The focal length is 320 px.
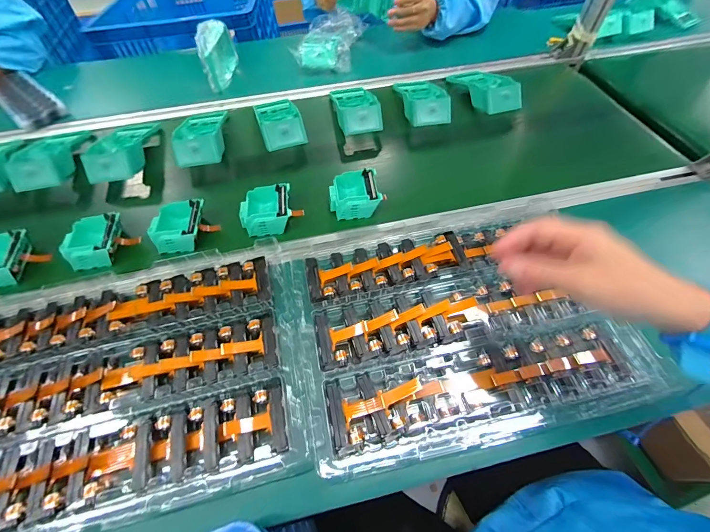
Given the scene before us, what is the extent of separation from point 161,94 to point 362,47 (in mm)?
580

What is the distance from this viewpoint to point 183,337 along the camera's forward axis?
14.86 inches

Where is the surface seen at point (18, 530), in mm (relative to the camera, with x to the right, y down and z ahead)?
(-305, 240, 290)

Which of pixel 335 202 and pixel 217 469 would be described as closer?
pixel 217 469

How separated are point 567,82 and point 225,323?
3.248 ft

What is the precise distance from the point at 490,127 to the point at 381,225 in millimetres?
370

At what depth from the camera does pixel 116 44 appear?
3.084 ft

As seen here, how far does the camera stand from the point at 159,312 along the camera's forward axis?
0.40 metres

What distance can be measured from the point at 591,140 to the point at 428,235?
71.1 cm

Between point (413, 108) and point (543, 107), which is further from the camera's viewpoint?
point (543, 107)

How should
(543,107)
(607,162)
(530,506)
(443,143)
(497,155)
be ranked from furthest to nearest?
(497,155), (543,107), (607,162), (443,143), (530,506)

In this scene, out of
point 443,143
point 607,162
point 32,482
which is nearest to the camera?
point 32,482

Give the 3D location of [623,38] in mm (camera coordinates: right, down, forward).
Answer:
(797, -674, 949)

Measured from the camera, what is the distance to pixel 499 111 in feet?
2.17

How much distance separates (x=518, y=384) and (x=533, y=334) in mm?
65

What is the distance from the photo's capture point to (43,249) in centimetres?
56.3

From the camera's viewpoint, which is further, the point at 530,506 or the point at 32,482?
the point at 530,506

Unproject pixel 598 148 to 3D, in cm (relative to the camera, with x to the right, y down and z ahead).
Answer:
(63.5, -30.6, 83.6)

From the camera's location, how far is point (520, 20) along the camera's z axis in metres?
0.96

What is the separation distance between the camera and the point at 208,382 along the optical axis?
35.0cm

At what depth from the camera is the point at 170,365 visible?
358 mm

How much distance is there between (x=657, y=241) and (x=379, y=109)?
64.5 centimetres

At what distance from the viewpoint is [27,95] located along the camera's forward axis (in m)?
0.75
